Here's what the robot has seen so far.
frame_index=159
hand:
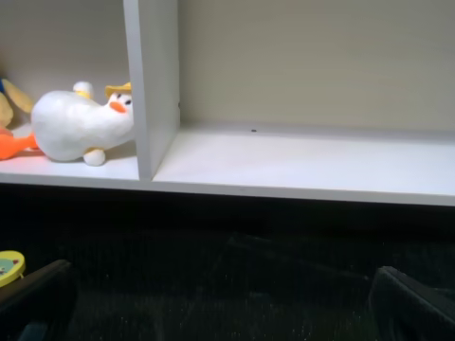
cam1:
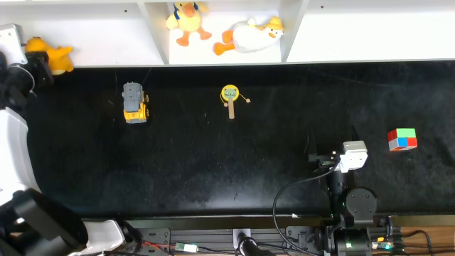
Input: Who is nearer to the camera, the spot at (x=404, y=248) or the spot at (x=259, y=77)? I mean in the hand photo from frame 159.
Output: the spot at (x=404, y=248)
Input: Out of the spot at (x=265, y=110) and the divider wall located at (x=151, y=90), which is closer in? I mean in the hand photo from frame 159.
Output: the divider wall located at (x=151, y=90)
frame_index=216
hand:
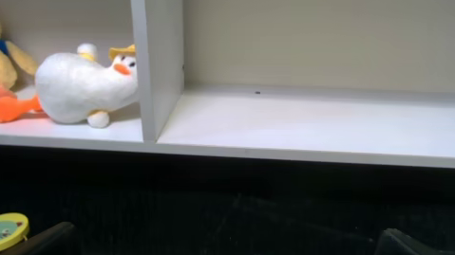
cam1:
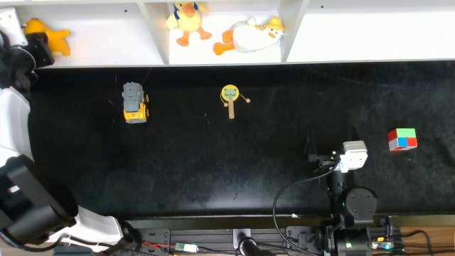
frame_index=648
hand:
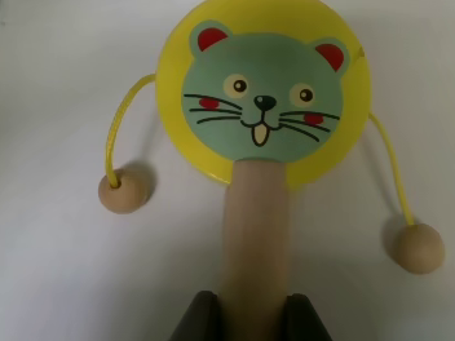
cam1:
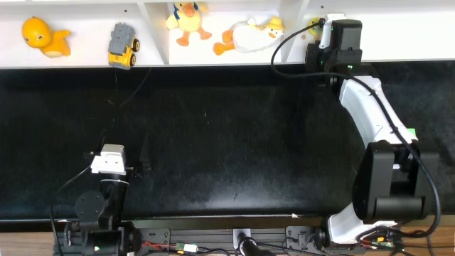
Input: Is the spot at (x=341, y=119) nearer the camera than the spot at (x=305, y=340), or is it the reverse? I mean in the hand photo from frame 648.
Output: the spot at (x=305, y=340)
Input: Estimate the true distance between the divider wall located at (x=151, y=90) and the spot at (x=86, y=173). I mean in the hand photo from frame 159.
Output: 10.8 cm
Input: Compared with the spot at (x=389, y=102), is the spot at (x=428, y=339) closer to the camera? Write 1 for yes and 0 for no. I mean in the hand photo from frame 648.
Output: 1
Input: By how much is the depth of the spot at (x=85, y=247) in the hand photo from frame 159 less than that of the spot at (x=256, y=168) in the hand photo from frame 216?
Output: 7.7 cm
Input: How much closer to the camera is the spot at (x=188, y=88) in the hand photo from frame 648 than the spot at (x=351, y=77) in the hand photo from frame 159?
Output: 33.3 cm
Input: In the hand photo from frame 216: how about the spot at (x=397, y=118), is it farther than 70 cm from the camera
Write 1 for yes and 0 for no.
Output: 0
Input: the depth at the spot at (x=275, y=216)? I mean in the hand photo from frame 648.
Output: 10.0 cm
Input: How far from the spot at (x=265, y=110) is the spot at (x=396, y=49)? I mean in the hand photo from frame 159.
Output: 19.3 cm
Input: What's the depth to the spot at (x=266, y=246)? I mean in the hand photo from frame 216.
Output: 30.6 cm
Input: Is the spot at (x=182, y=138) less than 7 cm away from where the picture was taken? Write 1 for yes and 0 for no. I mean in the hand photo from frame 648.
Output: 0
